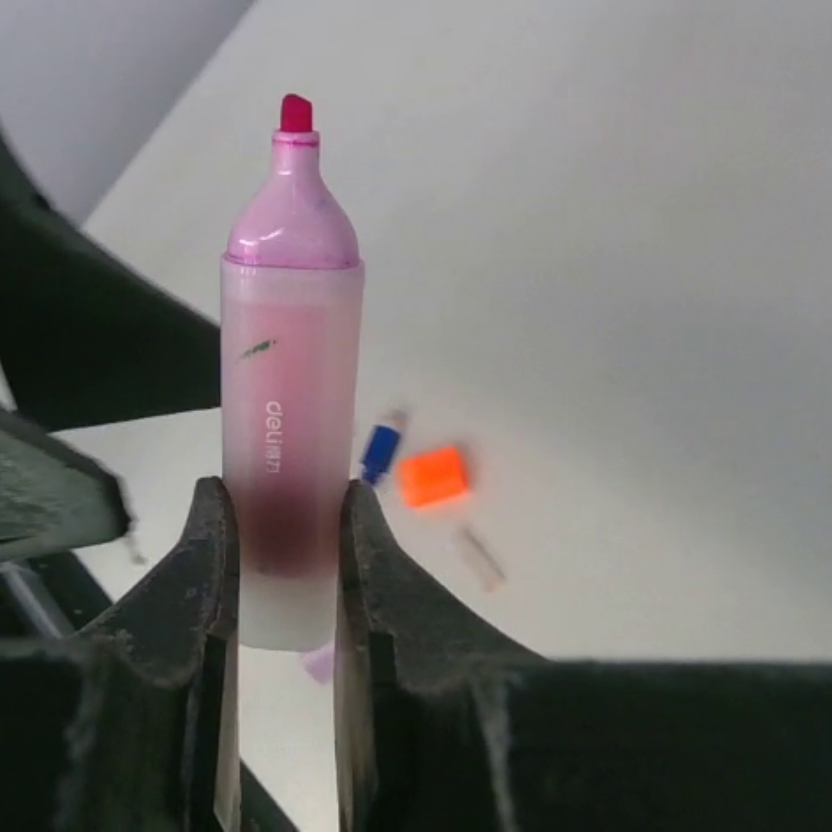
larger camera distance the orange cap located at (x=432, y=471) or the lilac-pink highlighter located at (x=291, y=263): orange cap
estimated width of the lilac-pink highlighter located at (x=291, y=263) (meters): 0.023
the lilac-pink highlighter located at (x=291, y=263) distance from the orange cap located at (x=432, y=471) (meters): 0.279
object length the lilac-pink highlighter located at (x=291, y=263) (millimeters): 99
